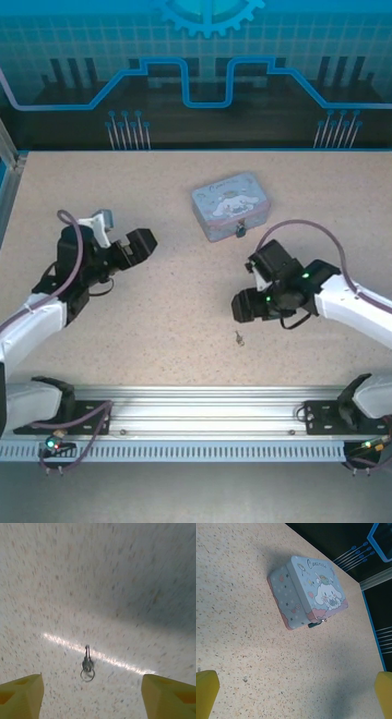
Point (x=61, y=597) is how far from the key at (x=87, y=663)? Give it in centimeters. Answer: 7.9
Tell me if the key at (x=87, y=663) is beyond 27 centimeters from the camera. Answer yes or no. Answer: No.
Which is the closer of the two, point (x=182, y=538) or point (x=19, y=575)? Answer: point (x=182, y=538)
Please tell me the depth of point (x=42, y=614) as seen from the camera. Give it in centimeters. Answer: 18.4
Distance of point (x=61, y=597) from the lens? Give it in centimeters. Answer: 17.5
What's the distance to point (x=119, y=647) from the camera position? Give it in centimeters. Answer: 16.7
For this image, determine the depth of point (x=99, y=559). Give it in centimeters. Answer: 15.8
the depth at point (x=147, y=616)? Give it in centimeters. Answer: 15.6
